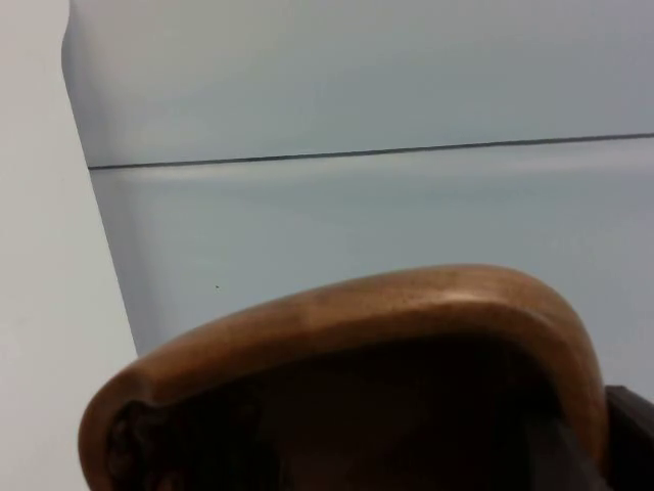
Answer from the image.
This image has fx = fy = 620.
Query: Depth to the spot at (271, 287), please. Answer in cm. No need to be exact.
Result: approx. 54 cm
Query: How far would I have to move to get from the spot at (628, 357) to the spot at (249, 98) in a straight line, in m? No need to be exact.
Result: approx. 0.38 m
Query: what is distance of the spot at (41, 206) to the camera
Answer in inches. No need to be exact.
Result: approx. 18 in
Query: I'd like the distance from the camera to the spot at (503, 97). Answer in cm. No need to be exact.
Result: approx. 46 cm
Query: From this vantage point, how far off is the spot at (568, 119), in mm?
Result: approx. 464 mm
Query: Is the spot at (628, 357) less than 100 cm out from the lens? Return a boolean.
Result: true
